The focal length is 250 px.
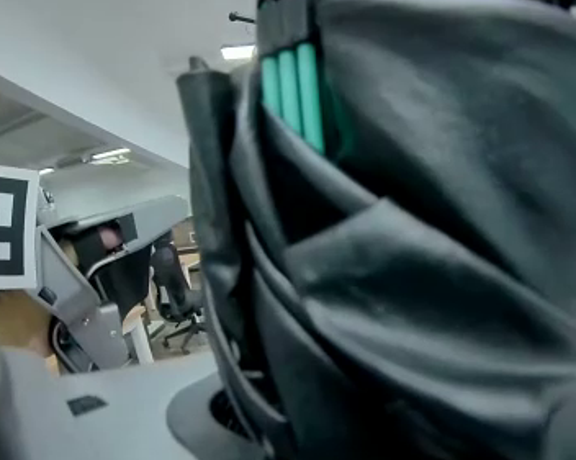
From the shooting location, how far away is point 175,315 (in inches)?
92.53

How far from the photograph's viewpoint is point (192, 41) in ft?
9.77

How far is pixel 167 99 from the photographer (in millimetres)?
3863

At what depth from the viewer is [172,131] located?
408.4 cm

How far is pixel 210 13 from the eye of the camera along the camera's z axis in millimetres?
2520

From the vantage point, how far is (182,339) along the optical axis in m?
2.52

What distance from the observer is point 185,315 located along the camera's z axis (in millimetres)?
2394
